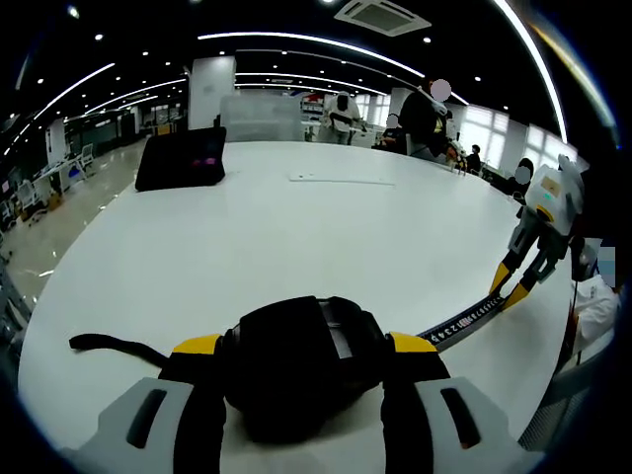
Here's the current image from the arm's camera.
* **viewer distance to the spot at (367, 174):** 60.9 cm
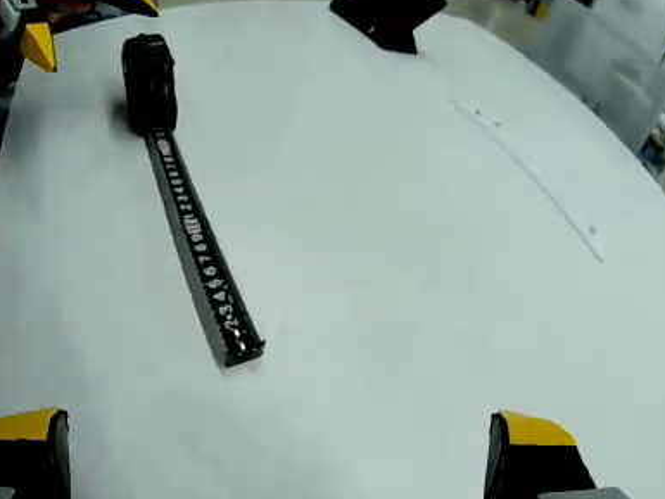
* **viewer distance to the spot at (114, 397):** 17.5 cm
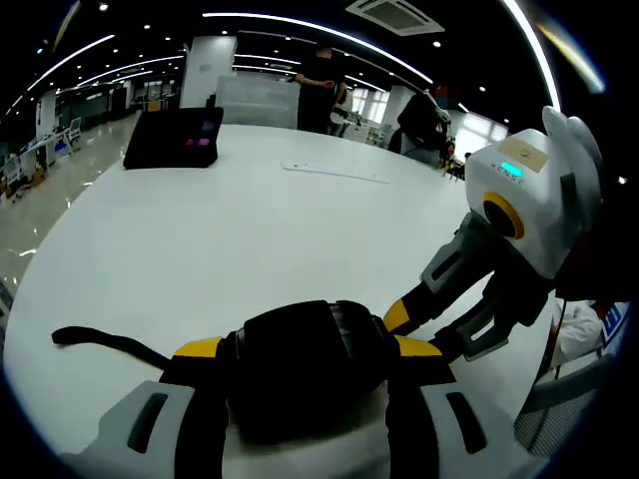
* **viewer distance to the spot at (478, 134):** 393.0 cm
